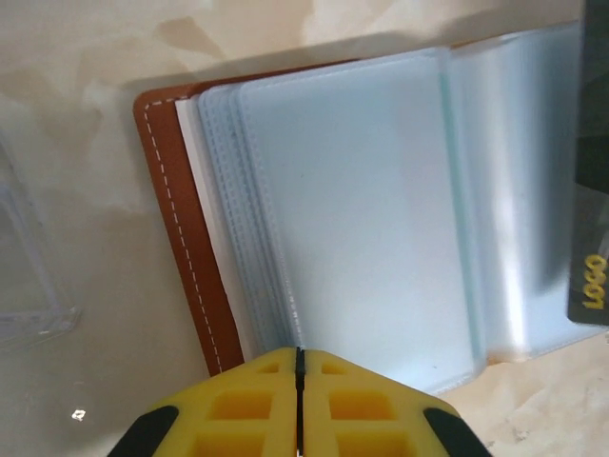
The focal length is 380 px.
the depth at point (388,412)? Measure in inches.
2.6 in
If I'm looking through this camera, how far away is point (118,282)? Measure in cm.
9.1 cm
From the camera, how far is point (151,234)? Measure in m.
0.092 m
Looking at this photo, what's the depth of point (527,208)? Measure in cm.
10.7 cm
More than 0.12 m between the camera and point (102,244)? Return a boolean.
false
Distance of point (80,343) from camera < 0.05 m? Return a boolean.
false
